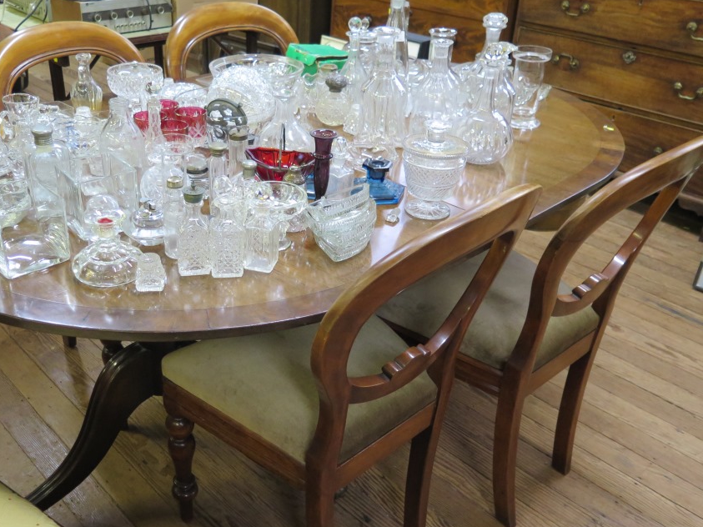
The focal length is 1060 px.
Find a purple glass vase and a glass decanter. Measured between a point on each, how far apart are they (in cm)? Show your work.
Purple glass vase: pixel (322, 158), depth ≈ 194.1 cm
Glass decanter: pixel (382, 105), depth ≈ 219.5 cm
Difference in the image plane ≈ 19.1 cm
Depth difference = 219.5 - 194.1 = 25.4 cm
Distance = sqrt(difference in the image plane^2 + depth difference^2) = sqrt(19.1^2 + 25.4^2) = 31.8 cm
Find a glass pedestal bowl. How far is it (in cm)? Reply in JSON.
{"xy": [279, 203], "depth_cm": 185.5}
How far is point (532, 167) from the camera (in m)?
2.161
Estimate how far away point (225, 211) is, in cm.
181.9
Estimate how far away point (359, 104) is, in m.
2.253
